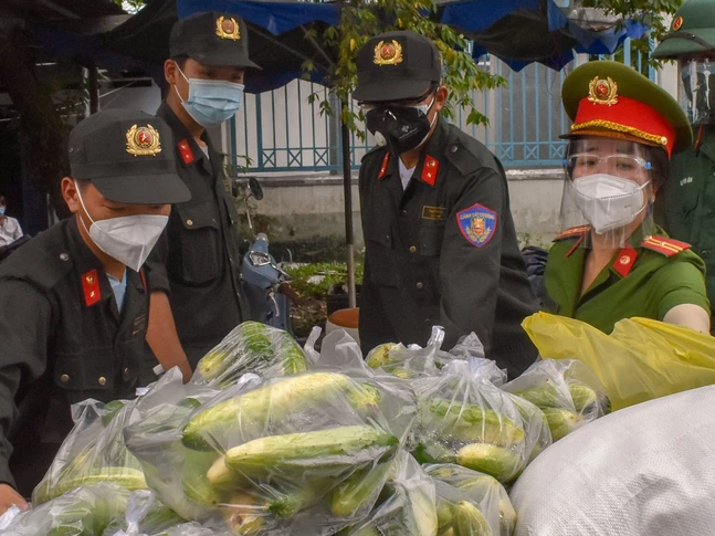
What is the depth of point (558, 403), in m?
1.646
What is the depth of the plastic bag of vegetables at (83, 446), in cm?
140.6
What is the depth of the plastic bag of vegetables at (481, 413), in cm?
142.8
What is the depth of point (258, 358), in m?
1.657
